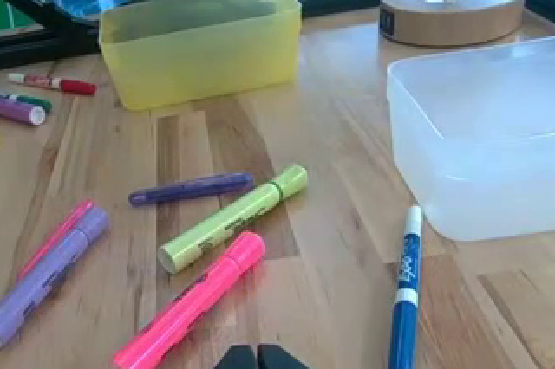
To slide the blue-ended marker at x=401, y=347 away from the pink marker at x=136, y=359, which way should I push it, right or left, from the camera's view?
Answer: right
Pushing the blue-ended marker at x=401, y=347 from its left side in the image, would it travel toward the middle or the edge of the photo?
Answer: the edge
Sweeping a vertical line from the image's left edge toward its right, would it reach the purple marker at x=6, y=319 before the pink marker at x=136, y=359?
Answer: yes
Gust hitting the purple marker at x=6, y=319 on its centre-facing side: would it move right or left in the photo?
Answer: left
